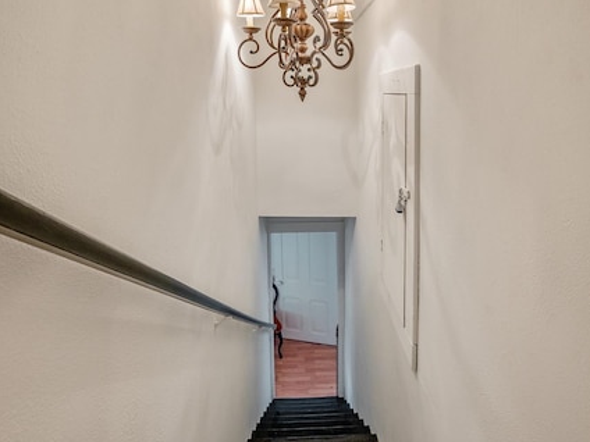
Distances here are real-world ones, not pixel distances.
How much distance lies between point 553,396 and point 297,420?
3.75 meters

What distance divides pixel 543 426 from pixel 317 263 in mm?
5694

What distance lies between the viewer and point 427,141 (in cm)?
216

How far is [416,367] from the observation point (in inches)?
96.6

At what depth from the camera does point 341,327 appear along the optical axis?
5816 mm

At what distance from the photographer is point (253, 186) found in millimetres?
4115

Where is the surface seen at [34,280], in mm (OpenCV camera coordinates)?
(-450, 101, 899)

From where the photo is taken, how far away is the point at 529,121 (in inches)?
48.8

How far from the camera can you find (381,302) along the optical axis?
332 centimetres

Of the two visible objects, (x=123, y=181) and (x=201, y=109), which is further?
(x=201, y=109)

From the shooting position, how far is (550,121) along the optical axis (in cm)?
114

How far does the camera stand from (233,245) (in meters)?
3.07

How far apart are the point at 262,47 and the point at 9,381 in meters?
3.57

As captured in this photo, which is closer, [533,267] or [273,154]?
[533,267]

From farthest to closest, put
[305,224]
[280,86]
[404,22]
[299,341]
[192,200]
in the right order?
1. [299,341]
2. [305,224]
3. [280,86]
4. [404,22]
5. [192,200]

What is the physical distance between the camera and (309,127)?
429 cm

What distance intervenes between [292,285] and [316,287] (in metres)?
0.38

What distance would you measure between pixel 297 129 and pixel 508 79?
3012 mm

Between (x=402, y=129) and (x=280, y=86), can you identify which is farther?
(x=280, y=86)

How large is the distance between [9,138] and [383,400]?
306cm

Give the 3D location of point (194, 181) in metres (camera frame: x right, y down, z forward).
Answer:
(-0.42, -0.17, 2.13)

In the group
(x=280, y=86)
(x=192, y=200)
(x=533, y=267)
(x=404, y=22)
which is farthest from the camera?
(x=280, y=86)

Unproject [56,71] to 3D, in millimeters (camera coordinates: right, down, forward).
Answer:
(-459, -288, 979)
